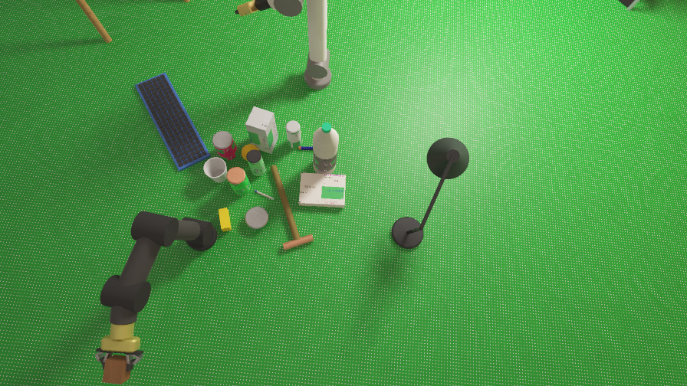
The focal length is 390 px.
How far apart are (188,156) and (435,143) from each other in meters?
0.920

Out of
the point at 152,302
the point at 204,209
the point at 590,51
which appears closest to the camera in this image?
the point at 152,302

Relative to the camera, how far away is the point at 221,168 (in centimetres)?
149.2

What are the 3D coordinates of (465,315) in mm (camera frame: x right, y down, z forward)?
(433, 436, 1378)

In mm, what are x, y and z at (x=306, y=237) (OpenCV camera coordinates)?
(-134, 159, 1408)

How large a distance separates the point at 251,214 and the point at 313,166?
298 millimetres

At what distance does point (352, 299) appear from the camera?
1371mm

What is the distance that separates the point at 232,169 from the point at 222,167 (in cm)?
12.6

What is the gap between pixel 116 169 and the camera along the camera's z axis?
1.470 meters

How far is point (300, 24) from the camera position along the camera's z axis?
1754 mm

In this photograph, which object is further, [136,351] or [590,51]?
[590,51]

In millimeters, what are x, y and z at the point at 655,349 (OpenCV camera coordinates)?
(1108, 557, 1384)

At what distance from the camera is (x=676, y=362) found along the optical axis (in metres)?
1.374

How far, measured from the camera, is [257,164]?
1393 mm

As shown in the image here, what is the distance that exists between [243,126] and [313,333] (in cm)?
83.9

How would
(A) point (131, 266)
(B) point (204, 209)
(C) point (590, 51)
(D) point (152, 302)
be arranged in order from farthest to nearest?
(C) point (590, 51), (B) point (204, 209), (D) point (152, 302), (A) point (131, 266)

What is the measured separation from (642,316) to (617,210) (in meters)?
0.406

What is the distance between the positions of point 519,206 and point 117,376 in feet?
4.706

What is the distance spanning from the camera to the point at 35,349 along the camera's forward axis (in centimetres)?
125.1

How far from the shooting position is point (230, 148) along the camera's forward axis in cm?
143.9

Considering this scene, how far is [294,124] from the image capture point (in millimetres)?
1434
